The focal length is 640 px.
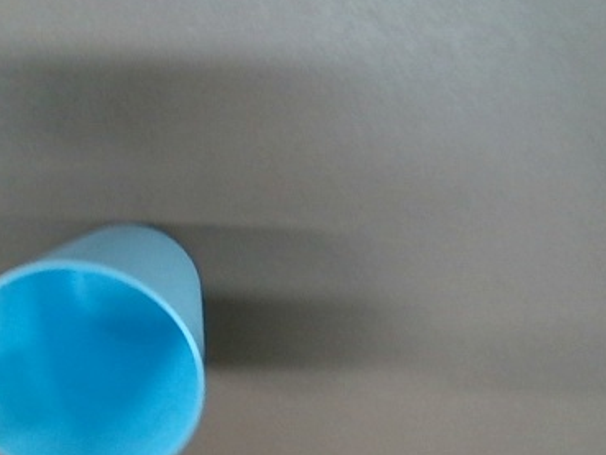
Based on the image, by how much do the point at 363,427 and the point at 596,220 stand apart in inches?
5.18

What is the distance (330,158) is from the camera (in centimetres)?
24.9

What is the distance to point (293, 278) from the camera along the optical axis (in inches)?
10.32

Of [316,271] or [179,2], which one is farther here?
[316,271]

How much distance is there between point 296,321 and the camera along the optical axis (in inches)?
10.53

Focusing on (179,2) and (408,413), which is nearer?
(179,2)

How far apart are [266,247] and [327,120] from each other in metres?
0.055

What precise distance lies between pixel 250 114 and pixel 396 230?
7.4 centimetres

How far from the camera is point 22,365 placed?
0.722ft

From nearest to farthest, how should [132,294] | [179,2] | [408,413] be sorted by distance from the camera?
[179,2]
[132,294]
[408,413]

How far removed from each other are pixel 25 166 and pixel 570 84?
210mm

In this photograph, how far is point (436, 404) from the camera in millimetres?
280

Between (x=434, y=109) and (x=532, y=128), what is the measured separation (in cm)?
3.9

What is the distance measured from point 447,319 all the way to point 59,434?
16.0cm

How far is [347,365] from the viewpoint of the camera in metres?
0.274

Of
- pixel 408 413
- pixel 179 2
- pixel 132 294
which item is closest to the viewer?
pixel 179 2

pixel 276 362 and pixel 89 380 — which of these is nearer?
pixel 89 380

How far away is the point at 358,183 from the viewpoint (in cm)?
25.2

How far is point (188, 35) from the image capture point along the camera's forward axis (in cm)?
23.5

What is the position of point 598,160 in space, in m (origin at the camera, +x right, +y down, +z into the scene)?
(0.114, -0.026, 0.253)

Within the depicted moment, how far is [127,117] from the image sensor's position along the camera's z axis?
0.243m

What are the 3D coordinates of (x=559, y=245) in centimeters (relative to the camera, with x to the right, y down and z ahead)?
(10.4, 0.8, 26.2)

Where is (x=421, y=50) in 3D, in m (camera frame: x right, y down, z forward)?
(0.043, -0.064, 0.239)
